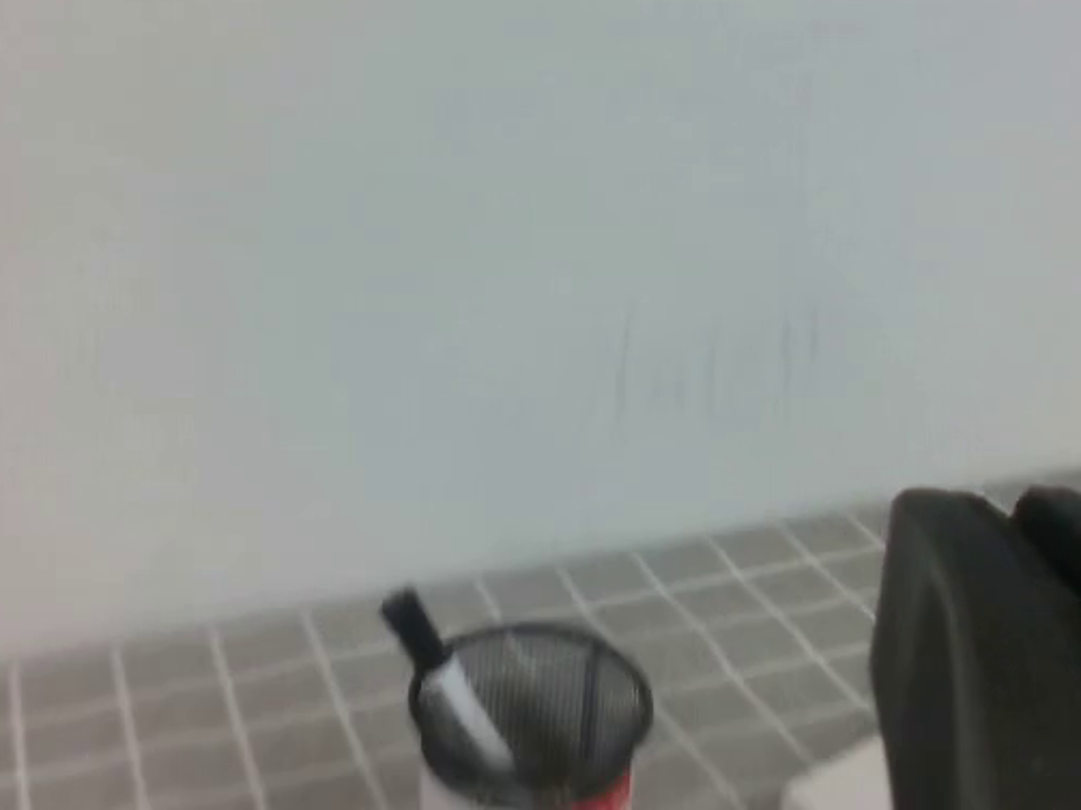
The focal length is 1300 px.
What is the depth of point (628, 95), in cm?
64.6
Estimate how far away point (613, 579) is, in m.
0.73
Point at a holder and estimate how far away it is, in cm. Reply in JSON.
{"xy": [542, 705], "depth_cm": 50.8}
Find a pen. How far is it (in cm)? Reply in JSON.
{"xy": [418, 630], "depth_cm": 49.6}
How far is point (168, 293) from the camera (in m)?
0.61
